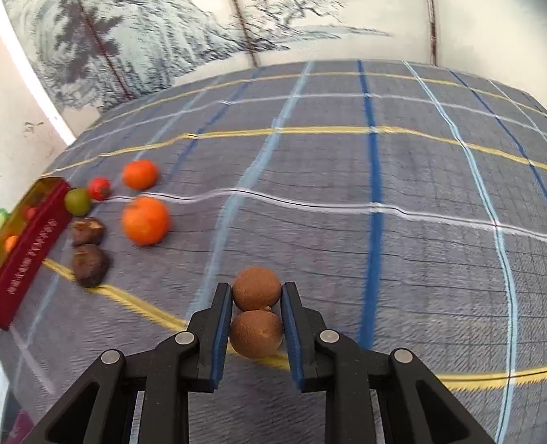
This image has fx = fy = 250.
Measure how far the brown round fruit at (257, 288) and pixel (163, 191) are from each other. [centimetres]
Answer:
17.2 centimetres
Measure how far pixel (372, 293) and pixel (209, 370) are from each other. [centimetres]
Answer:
9.9 centimetres
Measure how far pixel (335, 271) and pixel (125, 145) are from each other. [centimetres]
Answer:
40.5 centimetres
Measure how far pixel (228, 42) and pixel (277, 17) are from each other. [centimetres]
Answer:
16.4 centimetres
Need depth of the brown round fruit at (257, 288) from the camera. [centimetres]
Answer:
11.3 centimetres
